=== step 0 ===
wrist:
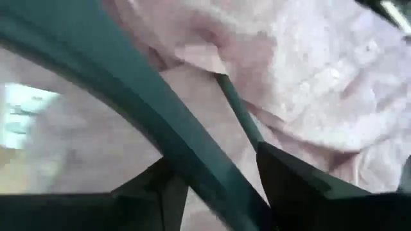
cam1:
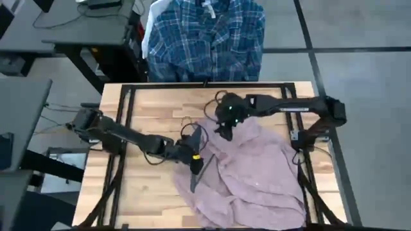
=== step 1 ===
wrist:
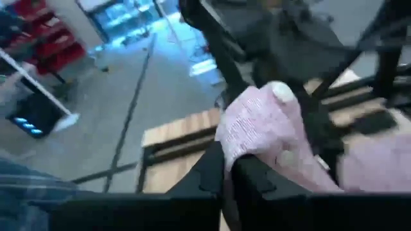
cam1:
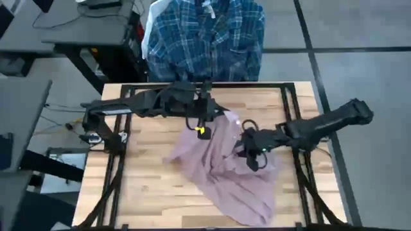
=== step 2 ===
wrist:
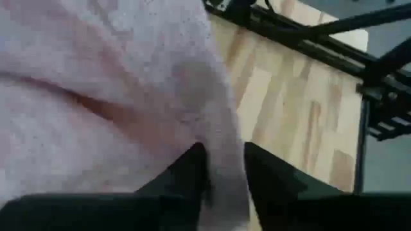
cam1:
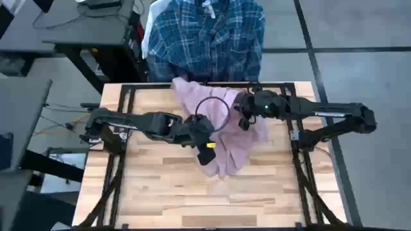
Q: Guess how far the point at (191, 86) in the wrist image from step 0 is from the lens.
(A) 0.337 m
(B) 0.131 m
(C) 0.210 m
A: C
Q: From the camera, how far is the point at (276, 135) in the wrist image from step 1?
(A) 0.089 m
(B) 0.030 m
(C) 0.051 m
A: A
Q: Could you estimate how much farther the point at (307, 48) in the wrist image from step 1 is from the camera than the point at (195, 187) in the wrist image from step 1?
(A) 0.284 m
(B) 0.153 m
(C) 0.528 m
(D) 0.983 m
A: B
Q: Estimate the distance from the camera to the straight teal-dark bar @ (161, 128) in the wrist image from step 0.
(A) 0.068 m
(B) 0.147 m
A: A
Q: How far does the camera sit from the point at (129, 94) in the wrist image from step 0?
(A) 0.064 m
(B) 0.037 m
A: A
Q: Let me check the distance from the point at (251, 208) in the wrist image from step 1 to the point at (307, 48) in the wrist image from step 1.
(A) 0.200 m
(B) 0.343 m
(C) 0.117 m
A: A
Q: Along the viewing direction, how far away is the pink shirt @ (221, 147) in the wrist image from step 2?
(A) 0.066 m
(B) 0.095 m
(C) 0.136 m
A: B
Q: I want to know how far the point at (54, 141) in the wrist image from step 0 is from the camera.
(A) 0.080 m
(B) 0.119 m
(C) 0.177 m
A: C
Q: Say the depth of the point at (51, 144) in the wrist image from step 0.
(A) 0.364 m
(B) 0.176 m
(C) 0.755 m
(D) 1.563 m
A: B
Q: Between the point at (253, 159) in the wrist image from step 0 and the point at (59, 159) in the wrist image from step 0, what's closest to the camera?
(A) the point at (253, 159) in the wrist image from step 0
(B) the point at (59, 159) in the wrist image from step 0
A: B
